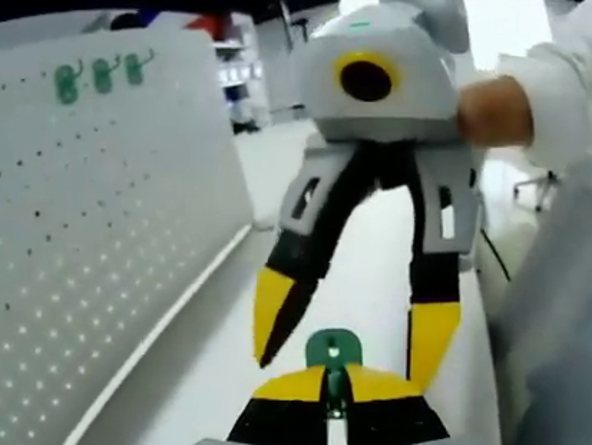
which nearer the surface at (95,243) vs the surface at (373,287) - the surface at (95,243)
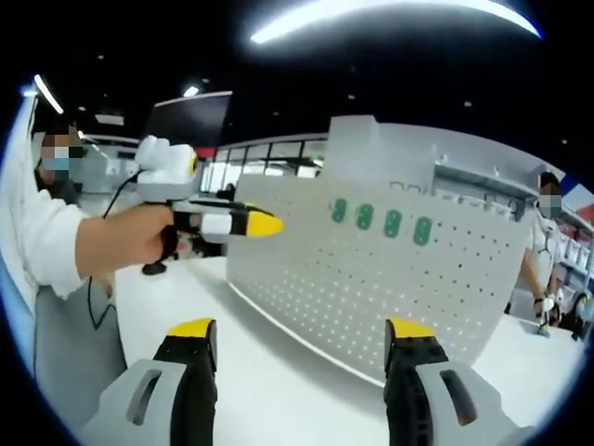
which nearer the surface at (435,328) vs the surface at (323,383) - the surface at (435,328)
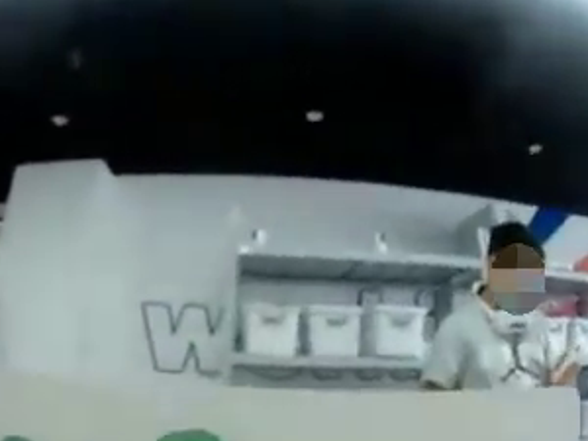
which nearer the surface at (122,12) vs the surface at (91,210) - the surface at (122,12)
